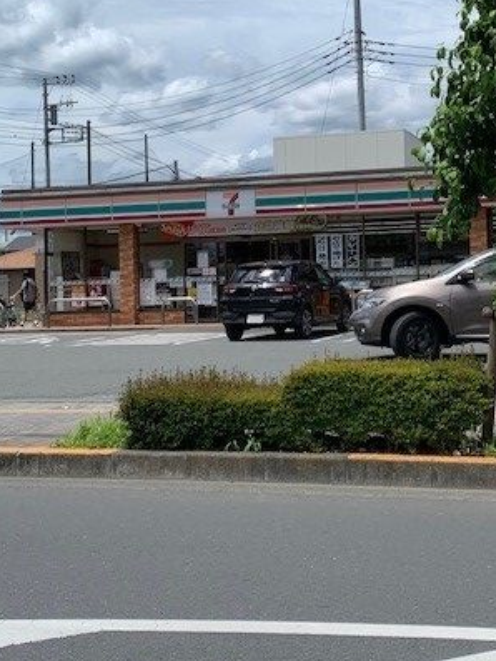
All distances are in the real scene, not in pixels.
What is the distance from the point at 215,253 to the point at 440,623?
28.0 m

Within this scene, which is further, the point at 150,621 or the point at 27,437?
the point at 27,437

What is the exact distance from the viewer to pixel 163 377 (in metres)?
9.69

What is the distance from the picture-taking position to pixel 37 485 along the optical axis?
29.5ft

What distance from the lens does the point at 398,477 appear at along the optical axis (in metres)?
8.45

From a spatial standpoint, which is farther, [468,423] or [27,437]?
[27,437]

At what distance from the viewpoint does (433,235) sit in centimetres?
907

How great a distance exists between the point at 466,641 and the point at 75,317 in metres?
29.5

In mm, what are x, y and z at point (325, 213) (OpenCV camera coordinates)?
(2029, -3053, 30860)

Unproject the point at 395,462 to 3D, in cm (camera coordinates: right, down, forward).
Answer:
(105, 93, 844)

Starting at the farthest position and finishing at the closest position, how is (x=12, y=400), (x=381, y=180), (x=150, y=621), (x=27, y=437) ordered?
(x=381, y=180), (x=12, y=400), (x=27, y=437), (x=150, y=621)

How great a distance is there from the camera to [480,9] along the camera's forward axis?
8.61 meters

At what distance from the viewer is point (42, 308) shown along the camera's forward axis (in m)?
34.7

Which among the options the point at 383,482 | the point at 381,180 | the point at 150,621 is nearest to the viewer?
the point at 150,621

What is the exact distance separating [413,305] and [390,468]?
8530 mm

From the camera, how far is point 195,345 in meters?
23.1

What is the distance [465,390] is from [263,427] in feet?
5.03

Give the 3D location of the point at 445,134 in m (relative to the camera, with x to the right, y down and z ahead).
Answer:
(1.48, -1.47, 8.73)

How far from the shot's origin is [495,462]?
825 centimetres

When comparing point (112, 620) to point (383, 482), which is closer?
point (112, 620)

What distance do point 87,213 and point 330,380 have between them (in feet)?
82.8

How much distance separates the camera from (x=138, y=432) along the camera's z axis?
9281 mm

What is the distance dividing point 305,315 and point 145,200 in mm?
9900
